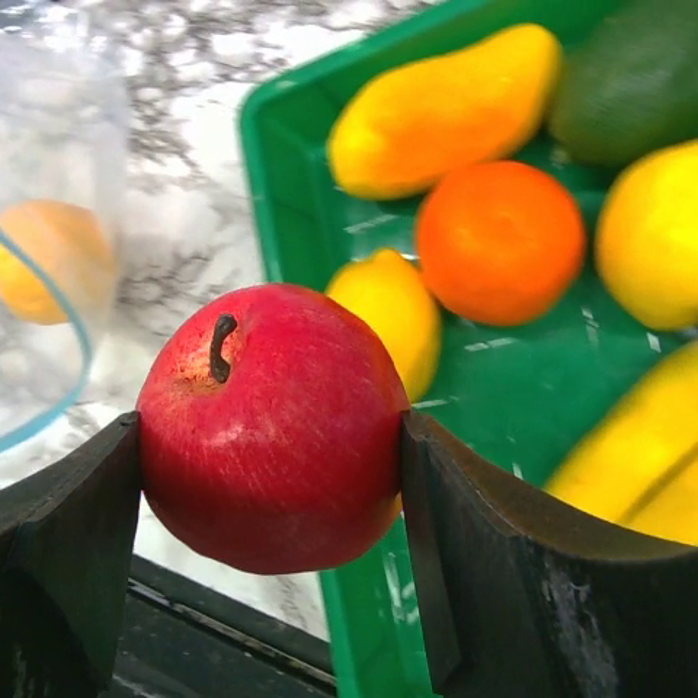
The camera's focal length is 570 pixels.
[request] If someone wrongly assumed the red apple at (274, 400) and the lemon at (380, 287) were equally far from the camera, would they overestimate or underestimate how big the lemon at (380, 287) is compared with the red apple at (274, 400)?
[reply] Underestimate.
[request] Would the lemon at (380, 287) lead if the red apple at (274, 400) and the lemon at (380, 287) got reeled in toward the camera together?
[reply] No.
[request] Turn the picture upside down. Is the red apple at (274, 400) now to the left or right of the lemon at (380, 287)?
[reply] Right.
